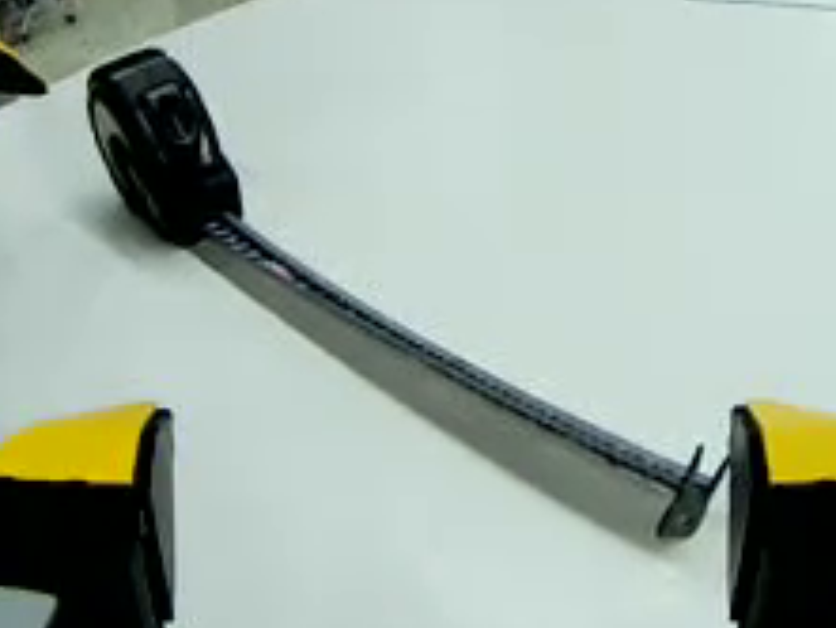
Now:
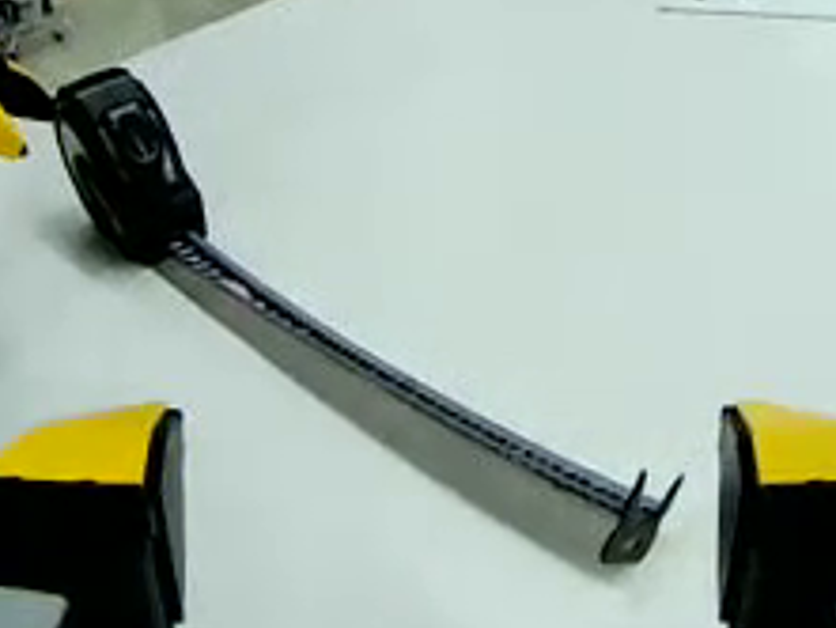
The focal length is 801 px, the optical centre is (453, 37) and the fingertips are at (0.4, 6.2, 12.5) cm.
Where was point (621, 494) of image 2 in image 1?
[676, 470]
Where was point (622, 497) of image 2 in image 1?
[678, 473]
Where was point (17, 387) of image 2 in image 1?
[47, 370]
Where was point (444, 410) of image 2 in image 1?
[494, 389]
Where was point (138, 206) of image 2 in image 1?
[174, 187]
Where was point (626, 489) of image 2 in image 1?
[681, 466]
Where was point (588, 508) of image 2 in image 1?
[644, 485]
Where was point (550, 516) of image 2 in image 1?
[604, 493]
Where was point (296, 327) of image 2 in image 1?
[340, 307]
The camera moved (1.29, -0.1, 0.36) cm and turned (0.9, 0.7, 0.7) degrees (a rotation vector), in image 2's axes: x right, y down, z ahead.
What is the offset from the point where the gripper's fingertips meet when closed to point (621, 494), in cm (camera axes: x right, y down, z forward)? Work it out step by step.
In image 1: (676, 470)
Lens distortion: too large to triangulate
Estimated depth ≈ 17.8 cm
Right of the camera ≈ 4.3 cm
Down from the camera ≈ 11.7 cm
From the fingertips = (right, down, depth) - fingertips = (4.3, 11.7, 17.8) - (0.4, 6.2, 12.5) = (3.9, 5.5, 5.3) cm
If I closed now, would that point be between the fingertips? no
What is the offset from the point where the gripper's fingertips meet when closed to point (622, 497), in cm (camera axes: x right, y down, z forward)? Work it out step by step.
In image 1: (678, 473)
Lens distortion: too large to triangulate
Estimated depth ≈ 17.7 cm
Right of the camera ≈ 4.3 cm
Down from the camera ≈ 11.7 cm
From the fingertips = (right, down, depth) - fingertips = (4.3, 11.7, 17.7) - (0.4, 6.2, 12.5) = (3.9, 5.5, 5.2) cm
If I closed now, would that point be between the fingertips? no
